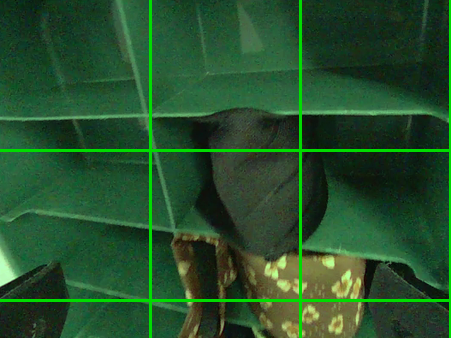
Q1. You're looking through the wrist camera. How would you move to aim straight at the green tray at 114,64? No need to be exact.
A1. 66 millimetres left, 41 millimetres up

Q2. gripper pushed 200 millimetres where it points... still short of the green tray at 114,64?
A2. nope

